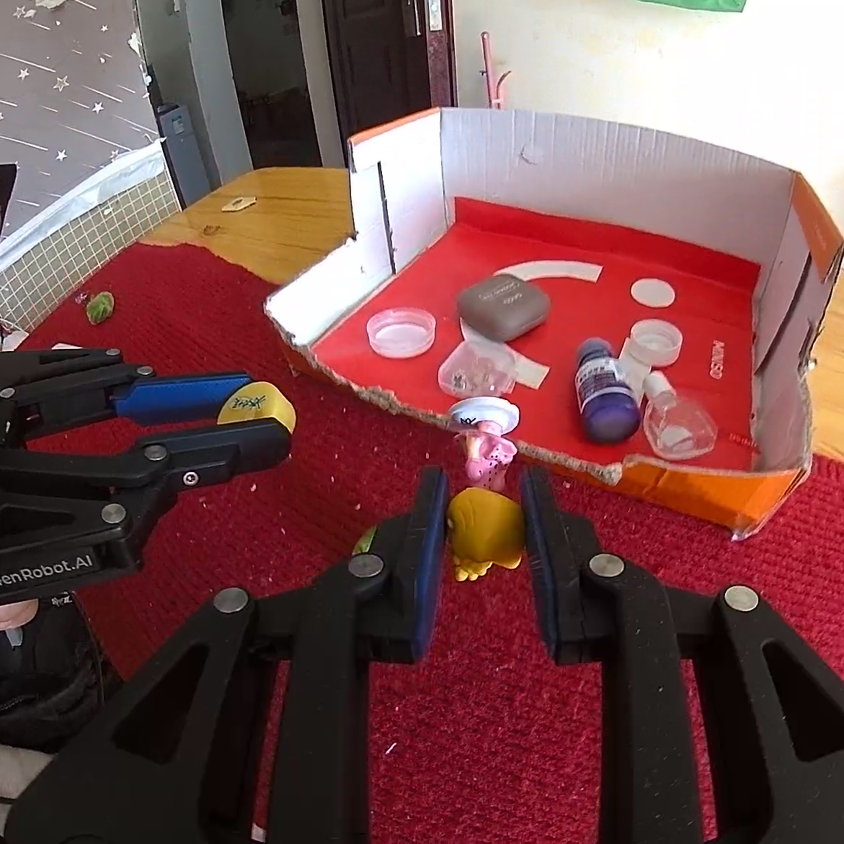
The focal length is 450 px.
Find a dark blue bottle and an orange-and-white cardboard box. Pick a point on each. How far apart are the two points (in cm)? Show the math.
Dark blue bottle: at (611, 416), depth ≈ 19.6 cm
Orange-and-white cardboard box: at (591, 211), depth ≈ 32.4 cm
Difference in the image plane ≈ 14.5 cm
Depth difference = 32.4 − 19.6 = 12.8 cm
Distance = √(difference in the image plane² + depth difference²) = √(14.5² + 12.8²) = 19.3 cm
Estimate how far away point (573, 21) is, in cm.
96.2
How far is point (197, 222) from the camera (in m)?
0.48
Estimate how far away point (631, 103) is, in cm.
108.4
